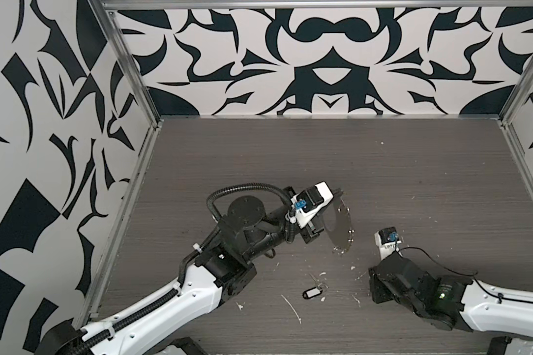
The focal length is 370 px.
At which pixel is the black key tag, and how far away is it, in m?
(310, 292), 0.875 m
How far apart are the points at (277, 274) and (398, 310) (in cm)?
29.7
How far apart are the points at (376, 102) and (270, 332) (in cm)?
77.5
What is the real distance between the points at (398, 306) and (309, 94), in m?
0.695
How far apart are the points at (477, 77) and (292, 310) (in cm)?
88.3
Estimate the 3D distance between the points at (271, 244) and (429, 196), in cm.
58.0
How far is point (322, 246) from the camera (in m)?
0.951
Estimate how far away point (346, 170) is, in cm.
111.7
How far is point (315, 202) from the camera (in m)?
0.569
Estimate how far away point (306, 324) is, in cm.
83.3
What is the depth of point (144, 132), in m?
1.266
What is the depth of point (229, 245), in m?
0.605
